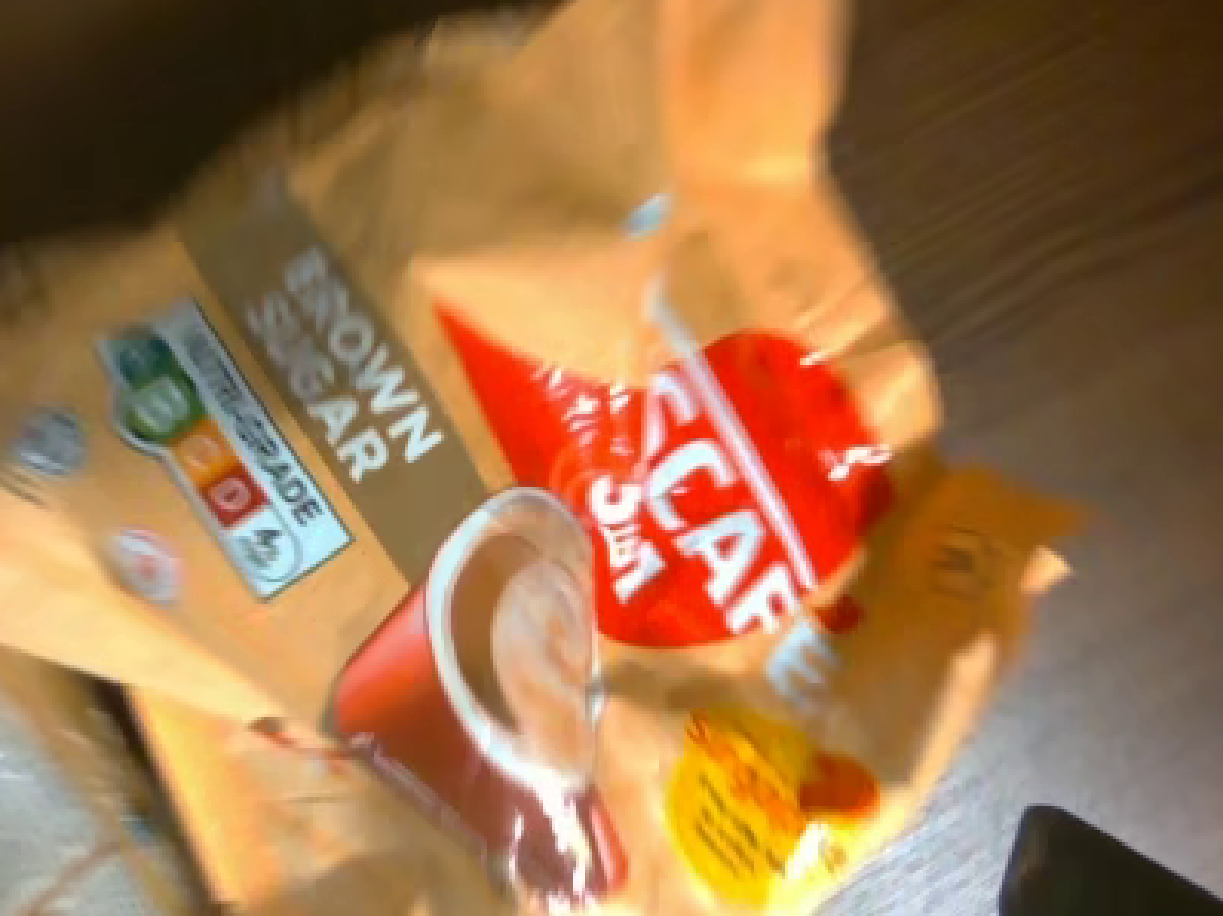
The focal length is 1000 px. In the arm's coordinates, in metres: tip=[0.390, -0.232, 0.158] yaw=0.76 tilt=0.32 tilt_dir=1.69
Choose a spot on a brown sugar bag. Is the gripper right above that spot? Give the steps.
Brown sugar bag: pixel (421, 454)
Going straight down, the gripper lands at: (420, 639)
Offset right in the image ≈ 0.001 m
Offset up in the image ≈ 0.030 m
Image right, in the arm's axes = (cos(yaw), sin(yaw)) = (cos(0.76), sin(0.76)) = (0.725, 0.689)
Image up, in the arm's axes = (-sin(yaw), cos(yaw)) = (-0.689, 0.725)
Move = offset right × image right + offset up × image up = 0.001 × (0.725, 0.689) + 0.030 × (-0.689, 0.725) = (-0.020, 0.022) m
Target = tip + move = (0.390, -0.232) + (-0.020, 0.022) = (0.370, -0.210) m
Distance to move = √((-0.020)² + 0.022²) = 0.030 m
Lined up (within 0.02 m)? 0.030 ≥ 0.02, so no
